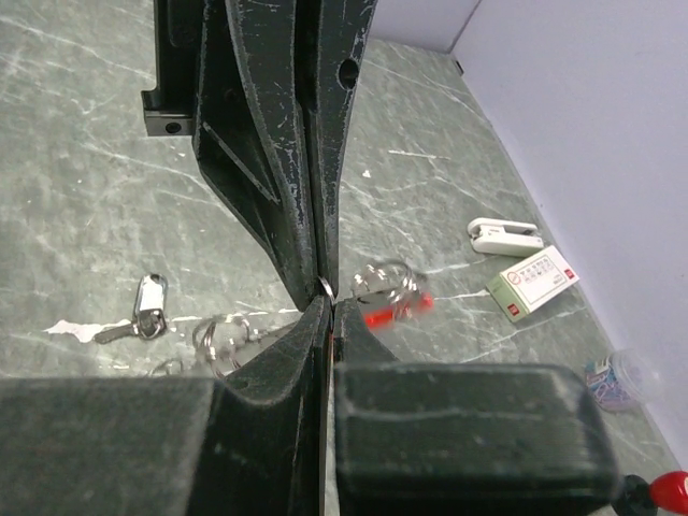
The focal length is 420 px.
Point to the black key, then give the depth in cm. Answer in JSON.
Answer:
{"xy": [148, 306], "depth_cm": 35.4}

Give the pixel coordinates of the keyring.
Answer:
(325,286)

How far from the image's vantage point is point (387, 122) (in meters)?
0.622

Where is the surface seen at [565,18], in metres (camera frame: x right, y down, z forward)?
(0.313, -0.345, 0.611)

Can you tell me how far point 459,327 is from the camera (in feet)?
1.536

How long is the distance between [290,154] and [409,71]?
0.665 m

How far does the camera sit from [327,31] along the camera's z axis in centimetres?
12.9

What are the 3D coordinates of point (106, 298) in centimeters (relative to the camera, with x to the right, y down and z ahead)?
(-20.4, 3.6, 35.0)

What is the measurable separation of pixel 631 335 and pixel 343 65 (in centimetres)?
57.3

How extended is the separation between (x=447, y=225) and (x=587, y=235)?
215 mm

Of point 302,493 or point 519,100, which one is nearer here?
point 302,493

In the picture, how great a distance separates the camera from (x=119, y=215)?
393 millimetres

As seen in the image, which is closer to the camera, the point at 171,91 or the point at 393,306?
the point at 171,91

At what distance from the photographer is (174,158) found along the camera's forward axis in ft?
1.478

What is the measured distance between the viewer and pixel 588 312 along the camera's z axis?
55.9 centimetres

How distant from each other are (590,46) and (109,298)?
0.665 meters

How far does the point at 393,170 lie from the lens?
1.867ft

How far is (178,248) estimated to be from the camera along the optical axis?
0.397 meters

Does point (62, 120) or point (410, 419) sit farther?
point (62, 120)
